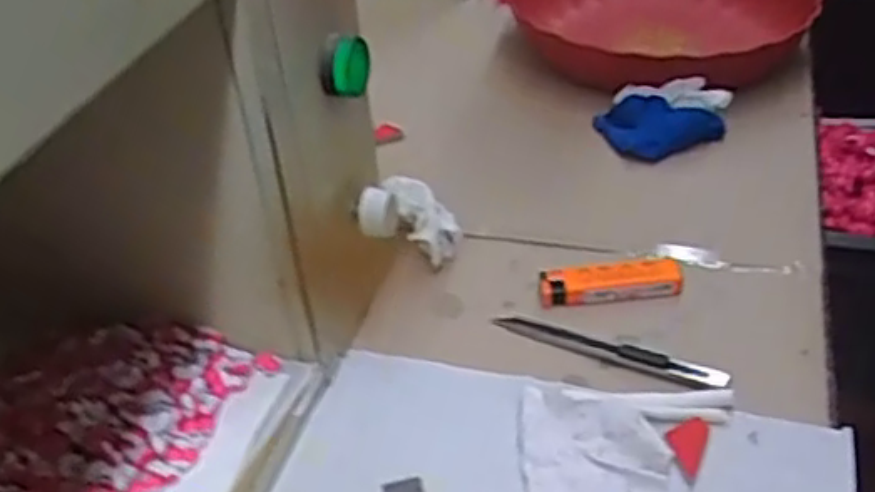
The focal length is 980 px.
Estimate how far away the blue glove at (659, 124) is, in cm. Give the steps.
Endpoints: (598, 115), (719, 140)
Actual size: about 8.7 cm
Size in the image = sqrt((719 - 598)^2 + (140 - 115)^2) = 124 px
Distance from the camera = focal length * actual size / size in the image = 980 * 8.7 / 124 = 68.8 cm
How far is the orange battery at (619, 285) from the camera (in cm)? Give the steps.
Endpoints: (538, 288), (684, 274)
Actual size: about 8.2 cm
Size in the image = sqrt((684 - 538)^2 + (288 - 274)^2) = 147 px
Distance from the camera = focal length * actual size / size in the image = 980 * 8.2 / 147 = 54.7 cm
